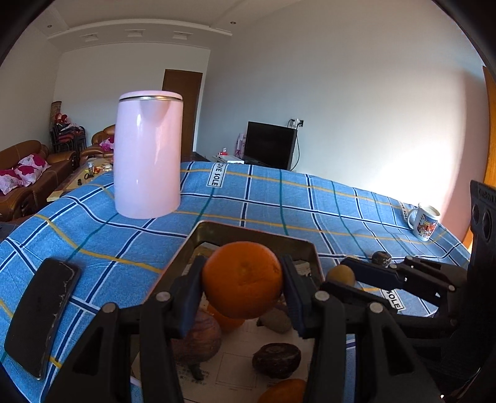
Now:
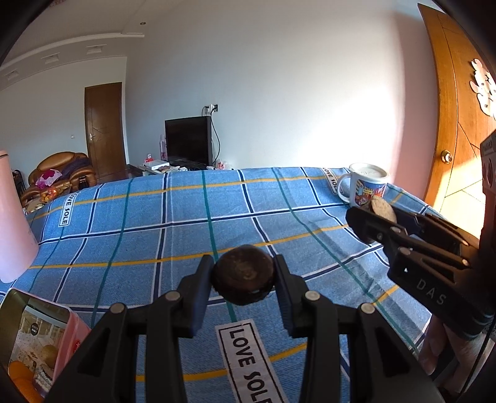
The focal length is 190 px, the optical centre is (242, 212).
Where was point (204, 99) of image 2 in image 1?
[290, 113]
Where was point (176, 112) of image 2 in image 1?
[258, 117]
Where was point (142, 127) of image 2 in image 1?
[218, 121]
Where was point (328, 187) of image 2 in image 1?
[401, 215]
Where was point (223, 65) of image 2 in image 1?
[314, 86]
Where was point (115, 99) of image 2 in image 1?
[194, 88]
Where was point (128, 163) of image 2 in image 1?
[194, 150]
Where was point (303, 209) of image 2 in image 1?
[387, 225]
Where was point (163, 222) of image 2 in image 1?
[311, 208]
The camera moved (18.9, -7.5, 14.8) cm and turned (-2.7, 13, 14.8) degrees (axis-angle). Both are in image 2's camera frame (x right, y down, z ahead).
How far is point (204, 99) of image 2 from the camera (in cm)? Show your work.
Same point in image 1: (290, 113)
Lens distortion: too large to triangulate
Depth by eye ≈ 157.7 cm
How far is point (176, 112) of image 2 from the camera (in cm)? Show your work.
Same point in image 1: (258, 117)
Lens distortion: too large to triangulate
Depth by eye ≈ 193.1 cm
